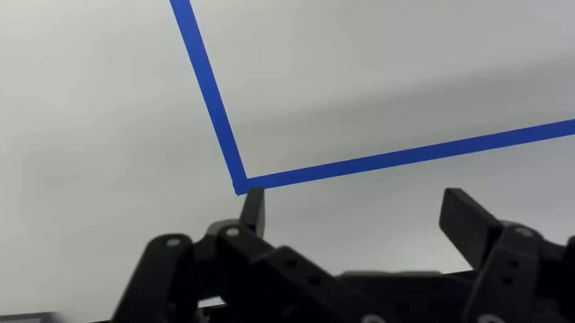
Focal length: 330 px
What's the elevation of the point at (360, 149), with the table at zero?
0.000 m
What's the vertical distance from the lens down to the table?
0.431 m
